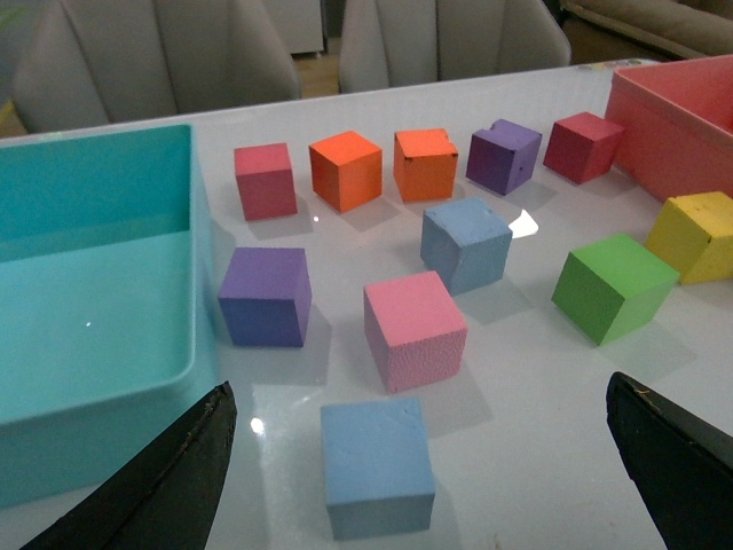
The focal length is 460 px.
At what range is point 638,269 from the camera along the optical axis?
357mm

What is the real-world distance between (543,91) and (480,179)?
0.336 m

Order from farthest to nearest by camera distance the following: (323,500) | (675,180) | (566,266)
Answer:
(675,180) > (566,266) > (323,500)

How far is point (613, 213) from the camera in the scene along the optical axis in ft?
1.696

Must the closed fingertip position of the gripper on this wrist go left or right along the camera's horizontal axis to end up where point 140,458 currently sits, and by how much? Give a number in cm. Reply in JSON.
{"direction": "left", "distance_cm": 4.7}

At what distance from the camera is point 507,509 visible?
290mm

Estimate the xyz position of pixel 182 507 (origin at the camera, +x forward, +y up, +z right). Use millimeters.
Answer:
(77, -38, -31)

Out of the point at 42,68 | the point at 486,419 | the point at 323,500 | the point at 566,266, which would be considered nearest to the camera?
the point at 323,500

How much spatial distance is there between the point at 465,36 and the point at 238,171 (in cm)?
68.2

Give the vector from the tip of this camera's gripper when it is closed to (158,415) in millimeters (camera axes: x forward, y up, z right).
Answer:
(154, -54, -126)

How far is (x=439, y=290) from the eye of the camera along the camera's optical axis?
0.342m

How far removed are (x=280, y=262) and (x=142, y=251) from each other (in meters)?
0.194

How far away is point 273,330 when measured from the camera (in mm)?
365

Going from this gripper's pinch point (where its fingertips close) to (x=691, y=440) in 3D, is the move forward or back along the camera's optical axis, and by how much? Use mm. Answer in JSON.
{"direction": "back", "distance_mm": 26}

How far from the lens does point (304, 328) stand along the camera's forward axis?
1.256 ft

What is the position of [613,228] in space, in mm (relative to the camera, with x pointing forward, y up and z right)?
(498, 58, 271)

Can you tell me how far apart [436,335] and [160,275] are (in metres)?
0.286

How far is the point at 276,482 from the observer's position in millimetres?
305

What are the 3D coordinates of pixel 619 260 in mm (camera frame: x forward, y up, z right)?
(364, 17, 203)

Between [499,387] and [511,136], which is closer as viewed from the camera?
[499,387]

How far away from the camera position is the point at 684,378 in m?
0.359

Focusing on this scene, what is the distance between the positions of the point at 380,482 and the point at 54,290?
1.229ft

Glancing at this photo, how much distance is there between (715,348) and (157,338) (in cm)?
47.2

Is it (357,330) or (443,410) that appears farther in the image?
(357,330)

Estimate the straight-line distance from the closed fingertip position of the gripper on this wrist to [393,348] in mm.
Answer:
207

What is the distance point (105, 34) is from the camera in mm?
763

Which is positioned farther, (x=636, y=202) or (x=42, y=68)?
(x=42, y=68)
